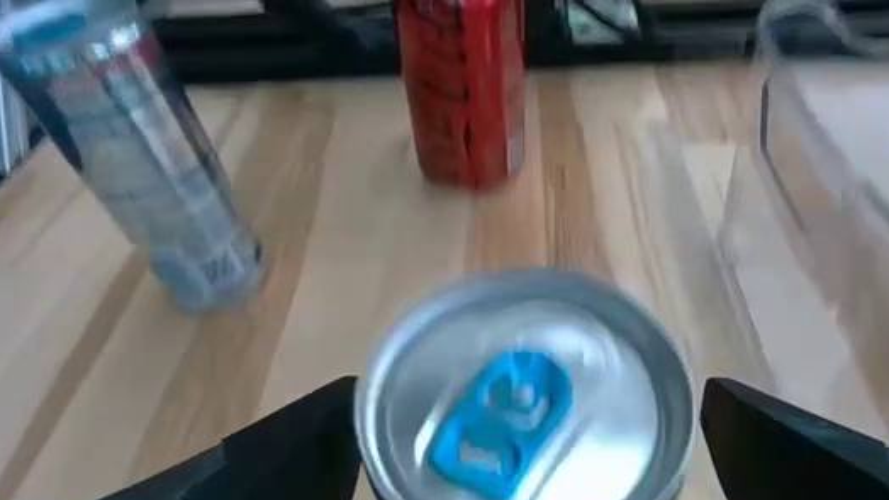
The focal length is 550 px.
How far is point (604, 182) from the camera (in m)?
0.33
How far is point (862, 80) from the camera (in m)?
0.39
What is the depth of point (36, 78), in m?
0.19
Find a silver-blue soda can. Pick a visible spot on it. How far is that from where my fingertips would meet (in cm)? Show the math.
Where the fingertips would meet: pixel (536, 402), depth ≈ 10.9 cm
Silver-blue soda can: pixel (73, 50), depth ≈ 19.1 cm
Ahead = object depth - fingertip depth = 19.1 - 10.9 = 8.2 cm
Right of the fingertips ≈ -15.4 cm
Down from the fingertips ≈ -10.9 cm
Total distance = √(ahead² + right² + down²) = √(8.2² + (-15.4)² + (-10.9)²) = 20.6 cm
